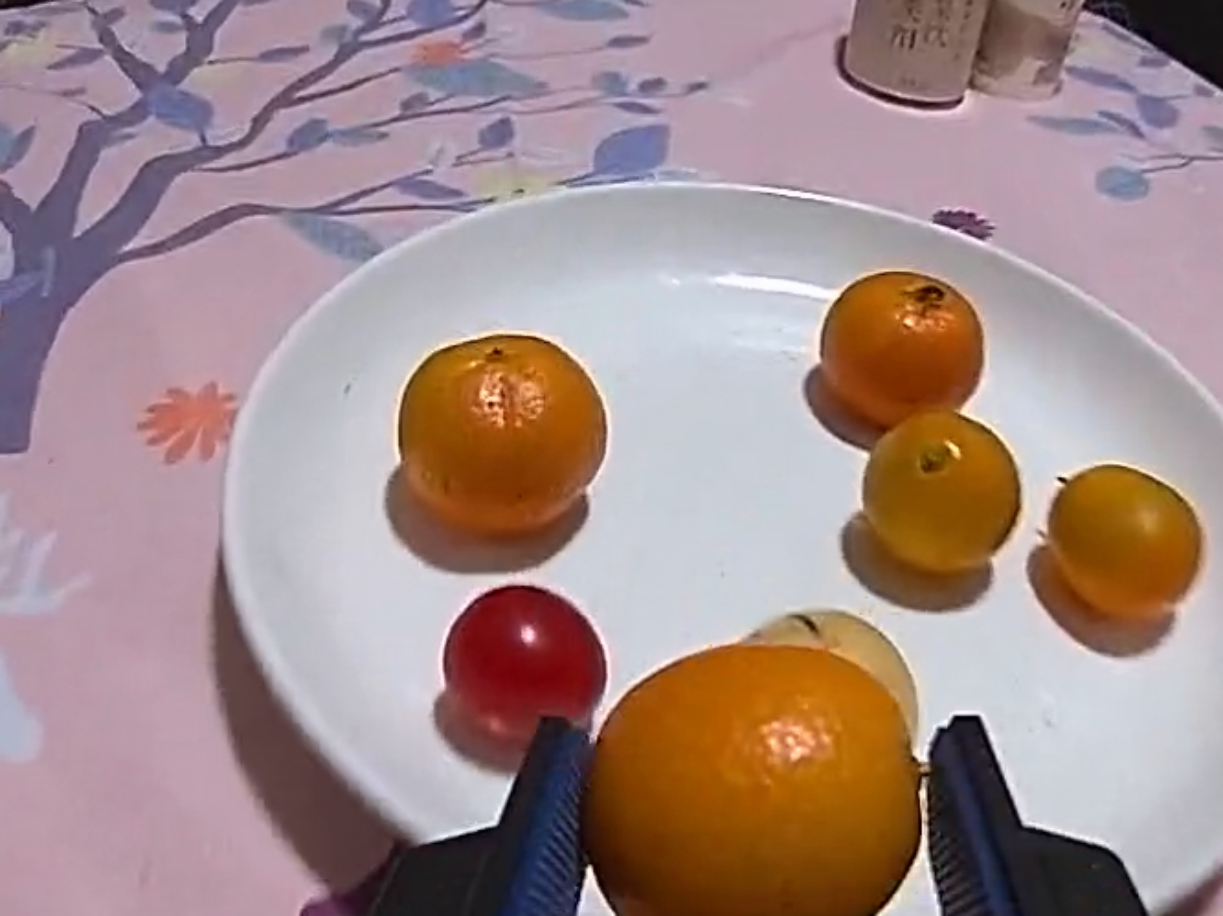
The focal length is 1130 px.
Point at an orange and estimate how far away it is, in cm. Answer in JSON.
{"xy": [753, 806], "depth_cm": 10.3}
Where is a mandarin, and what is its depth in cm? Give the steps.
Location: (498, 435)
Opposite edges: (397, 439), (605, 439)
Span in pixels = 605 - 397 = 208 px
True span ≈ 4.6 cm
Distance = focal length · true span / span in pixels = 1130 · 4.6 / 208 = 25.0 cm
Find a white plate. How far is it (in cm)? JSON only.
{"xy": [696, 256], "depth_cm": 34.6}
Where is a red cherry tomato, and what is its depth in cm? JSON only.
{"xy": [524, 661], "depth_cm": 20.3}
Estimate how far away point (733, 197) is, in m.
0.351
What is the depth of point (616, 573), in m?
0.259
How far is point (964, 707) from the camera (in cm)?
24.5
